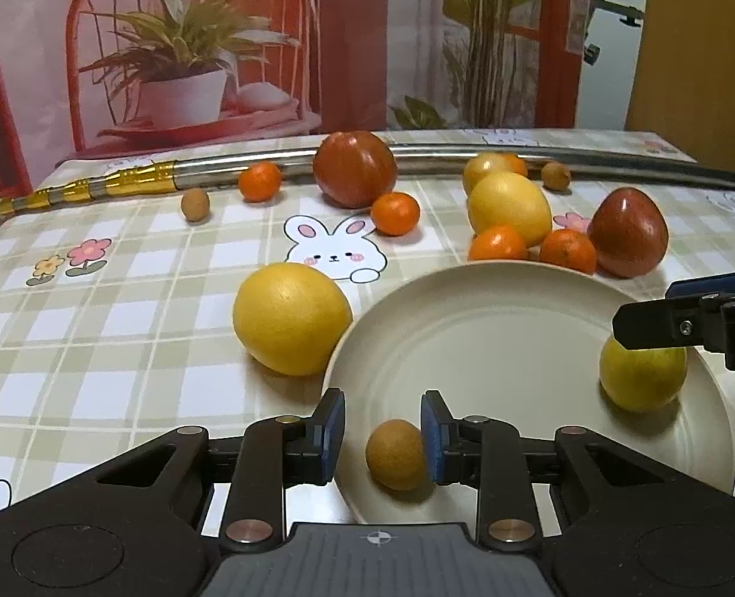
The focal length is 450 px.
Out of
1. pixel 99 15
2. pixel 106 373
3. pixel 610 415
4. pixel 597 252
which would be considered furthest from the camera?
pixel 99 15

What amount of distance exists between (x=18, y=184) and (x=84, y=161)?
243mm

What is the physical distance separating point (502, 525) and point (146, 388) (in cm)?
20.2

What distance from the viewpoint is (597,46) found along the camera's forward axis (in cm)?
83.2

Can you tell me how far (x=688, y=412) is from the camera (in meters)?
0.179

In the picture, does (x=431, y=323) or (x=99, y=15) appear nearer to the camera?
(x=431, y=323)

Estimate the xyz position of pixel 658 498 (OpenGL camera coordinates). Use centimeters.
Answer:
(5.1, -3.5, -6.0)

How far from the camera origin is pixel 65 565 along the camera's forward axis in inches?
1.72

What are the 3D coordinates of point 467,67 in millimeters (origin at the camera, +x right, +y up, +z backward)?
(166, 388, -664)

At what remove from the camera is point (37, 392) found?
201 millimetres

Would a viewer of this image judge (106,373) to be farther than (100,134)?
No

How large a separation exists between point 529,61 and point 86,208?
713mm

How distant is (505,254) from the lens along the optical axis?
26.0 centimetres

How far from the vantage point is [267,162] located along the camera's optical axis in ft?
1.175

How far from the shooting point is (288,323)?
0.191 meters

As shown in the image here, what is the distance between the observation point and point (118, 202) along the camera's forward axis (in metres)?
0.377

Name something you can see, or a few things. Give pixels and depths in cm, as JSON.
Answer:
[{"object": "small brown fruit", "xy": [395, 454], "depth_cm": 15.5}, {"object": "beige plate", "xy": [495, 332], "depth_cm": 23.1}, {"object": "large yellow citrus", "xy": [291, 317], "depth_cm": 19.2}, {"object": "metal rod", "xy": [447, 159], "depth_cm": 39.1}]

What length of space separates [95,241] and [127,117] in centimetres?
38.9
